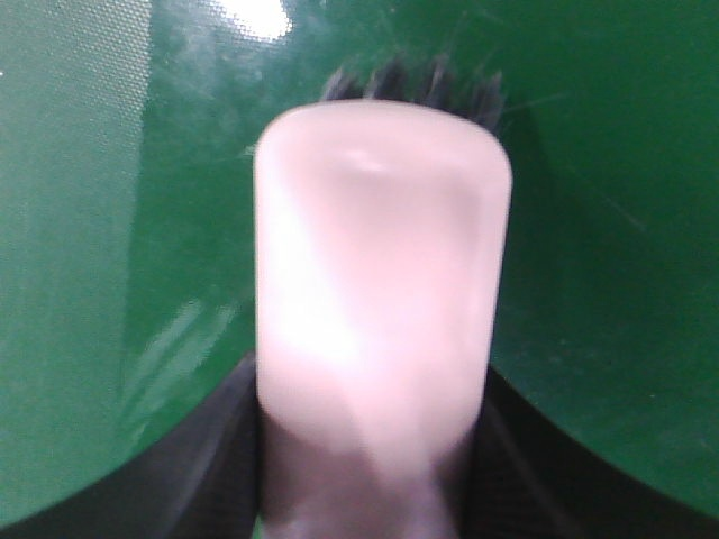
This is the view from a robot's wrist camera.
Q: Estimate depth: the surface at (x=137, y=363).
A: Roughly 188mm.
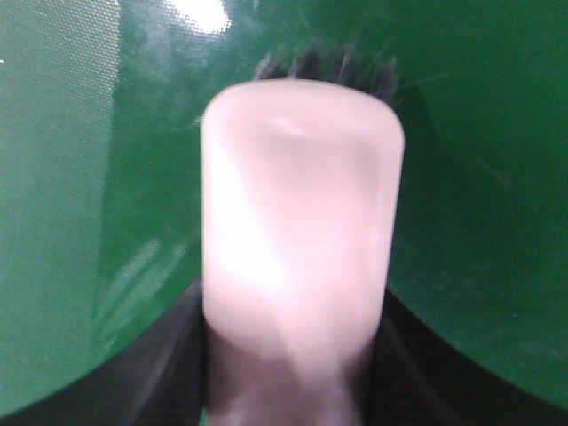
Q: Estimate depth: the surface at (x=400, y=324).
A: Roughly 95mm.
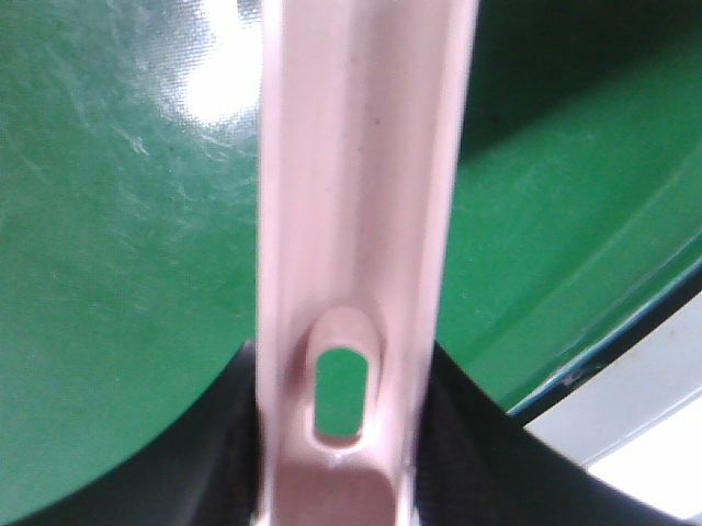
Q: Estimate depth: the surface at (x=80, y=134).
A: Roughly 178mm.
